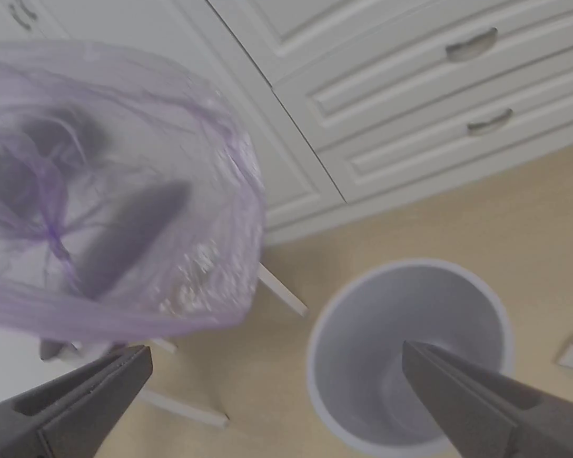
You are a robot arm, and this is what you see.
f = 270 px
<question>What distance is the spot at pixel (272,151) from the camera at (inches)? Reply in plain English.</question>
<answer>25.7 inches, roughly.</answer>
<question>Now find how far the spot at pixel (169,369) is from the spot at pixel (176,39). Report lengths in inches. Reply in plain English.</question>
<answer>That's roughly 36.9 inches.</answer>
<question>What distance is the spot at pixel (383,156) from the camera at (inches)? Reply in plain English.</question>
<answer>Somewhere near 24.2 inches.</answer>
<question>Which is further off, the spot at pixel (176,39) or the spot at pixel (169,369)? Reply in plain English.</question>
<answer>The spot at pixel (169,369), by depth.</answer>
